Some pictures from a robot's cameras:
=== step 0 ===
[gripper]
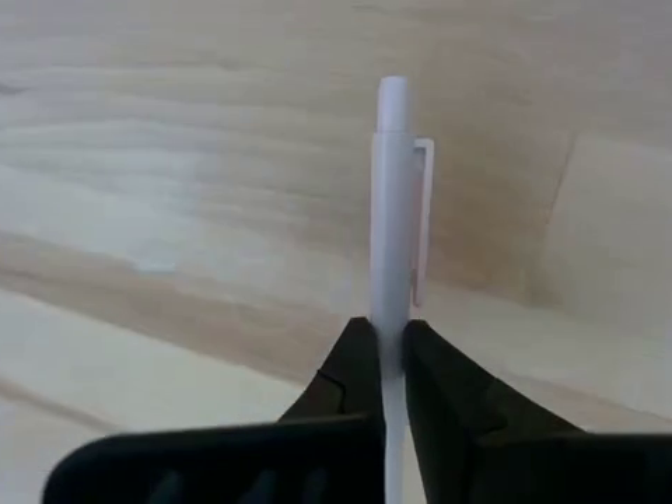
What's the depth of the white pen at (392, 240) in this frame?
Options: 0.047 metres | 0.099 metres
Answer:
0.099 metres
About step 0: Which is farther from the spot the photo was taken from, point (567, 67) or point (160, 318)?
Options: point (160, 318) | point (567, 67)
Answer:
point (160, 318)
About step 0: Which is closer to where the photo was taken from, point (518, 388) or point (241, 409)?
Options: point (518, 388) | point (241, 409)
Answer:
point (518, 388)
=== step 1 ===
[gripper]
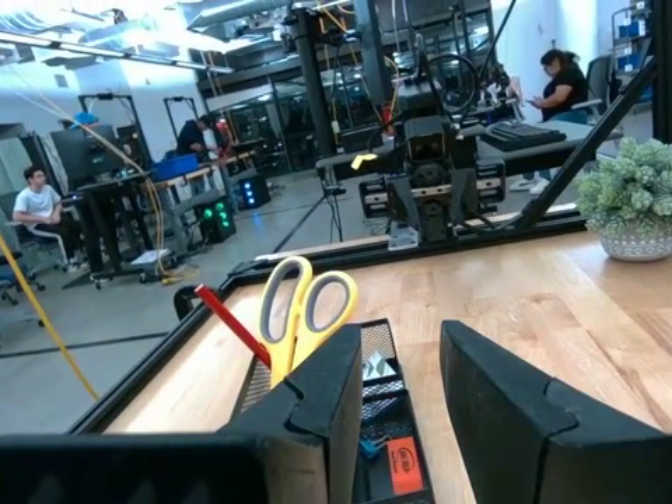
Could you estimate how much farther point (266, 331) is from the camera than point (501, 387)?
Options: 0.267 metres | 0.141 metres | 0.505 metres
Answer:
0.267 metres
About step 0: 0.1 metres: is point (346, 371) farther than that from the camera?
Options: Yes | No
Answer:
No
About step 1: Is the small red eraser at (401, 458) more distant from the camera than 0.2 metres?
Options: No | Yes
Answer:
Yes
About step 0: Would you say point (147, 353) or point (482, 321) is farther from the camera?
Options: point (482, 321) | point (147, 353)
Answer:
point (147, 353)
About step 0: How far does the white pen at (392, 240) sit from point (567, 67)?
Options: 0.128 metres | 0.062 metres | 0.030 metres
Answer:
0.062 metres
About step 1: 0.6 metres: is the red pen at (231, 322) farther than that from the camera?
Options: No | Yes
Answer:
No
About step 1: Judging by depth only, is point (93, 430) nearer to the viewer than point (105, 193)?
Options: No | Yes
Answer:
Yes
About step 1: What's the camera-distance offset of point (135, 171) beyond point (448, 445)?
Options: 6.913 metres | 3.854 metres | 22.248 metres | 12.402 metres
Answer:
3.854 metres
